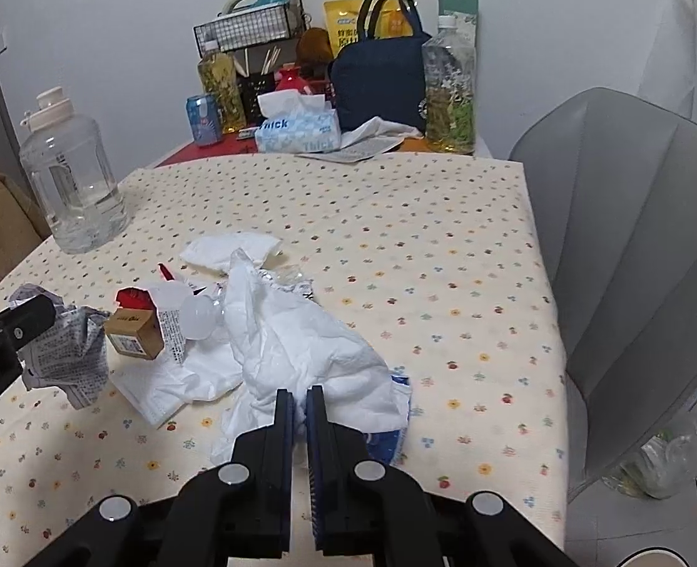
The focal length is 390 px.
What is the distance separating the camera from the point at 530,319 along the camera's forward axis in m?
0.29

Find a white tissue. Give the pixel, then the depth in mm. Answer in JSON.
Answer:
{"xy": [295, 333], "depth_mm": 134}

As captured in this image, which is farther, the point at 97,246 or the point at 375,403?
the point at 97,246

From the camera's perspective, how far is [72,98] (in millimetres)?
1061

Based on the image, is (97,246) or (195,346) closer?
(195,346)

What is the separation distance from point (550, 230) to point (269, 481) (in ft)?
2.12

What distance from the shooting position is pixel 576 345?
587 millimetres

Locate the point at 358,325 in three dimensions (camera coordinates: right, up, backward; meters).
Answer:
(0.008, -0.032, -0.297)

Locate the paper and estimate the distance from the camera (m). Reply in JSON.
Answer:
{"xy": [76, 355], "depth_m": 0.178}

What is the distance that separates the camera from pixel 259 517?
66 mm

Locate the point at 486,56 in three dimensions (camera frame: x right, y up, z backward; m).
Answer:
(0.377, 0.582, -0.828)

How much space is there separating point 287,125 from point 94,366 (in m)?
0.52

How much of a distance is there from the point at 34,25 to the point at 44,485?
5.532ft

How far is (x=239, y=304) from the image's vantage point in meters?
0.14

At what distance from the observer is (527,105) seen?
0.88 meters

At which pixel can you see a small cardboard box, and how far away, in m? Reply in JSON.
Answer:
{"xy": [135, 336], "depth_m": 0.256}

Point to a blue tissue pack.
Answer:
[396,436]

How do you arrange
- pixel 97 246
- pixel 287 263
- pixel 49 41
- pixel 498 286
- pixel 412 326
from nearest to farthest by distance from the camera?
pixel 412 326 < pixel 498 286 < pixel 287 263 < pixel 97 246 < pixel 49 41

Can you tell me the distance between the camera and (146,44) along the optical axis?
3.024 ft

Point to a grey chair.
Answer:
(657,258)

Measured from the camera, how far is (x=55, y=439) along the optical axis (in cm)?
20.8

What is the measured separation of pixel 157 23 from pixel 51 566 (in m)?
1.30
